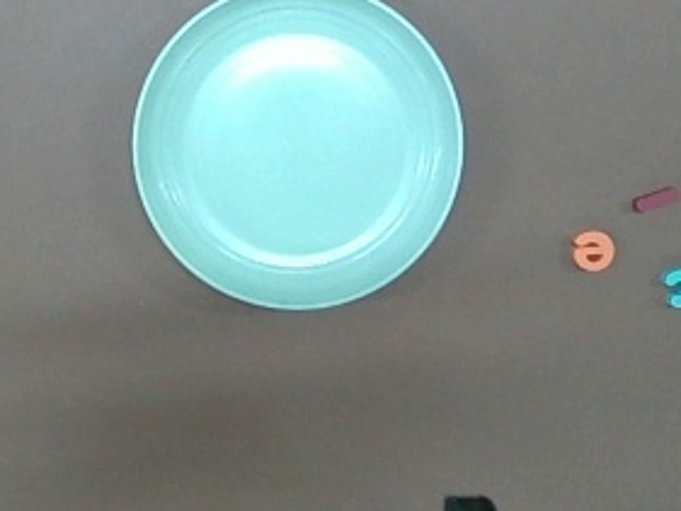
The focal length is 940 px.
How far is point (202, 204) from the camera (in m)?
0.579
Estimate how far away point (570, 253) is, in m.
0.590
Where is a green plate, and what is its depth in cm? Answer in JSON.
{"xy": [299, 122], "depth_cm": 57.8}
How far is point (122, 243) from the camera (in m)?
0.592
